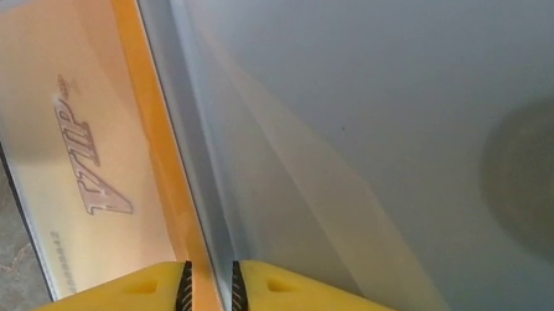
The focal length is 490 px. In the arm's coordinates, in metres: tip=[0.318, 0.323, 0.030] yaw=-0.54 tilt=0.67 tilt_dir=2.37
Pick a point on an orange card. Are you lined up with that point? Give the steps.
Orange card: pixel (76, 166)
Going straight down, the gripper lands at: (219, 276)
Error right in the image ≈ -0.039 m
Error up in the image ≈ 0.013 m
Image right, in the arm's axes = (cos(yaw), sin(yaw)) = (cos(-0.54), sin(-0.54)) = (0.858, -0.514)
Image up, in the arm's axes = (-sin(yaw), cos(yaw)) = (0.514, 0.858)
Move = error right * image right + error up * image up = -0.039 * (0.858, -0.514) + 0.013 * (0.514, 0.858) = (-0.027, 0.031) m
Target = tip + move = (0.318, 0.323) + (-0.027, 0.031) = (0.291, 0.354) m
Length of the move = sqrt((-0.027)^2 + 0.031^2) = 0.041 m
Lined up (within 0.02 m)? 0.041 >= 0.02, so no
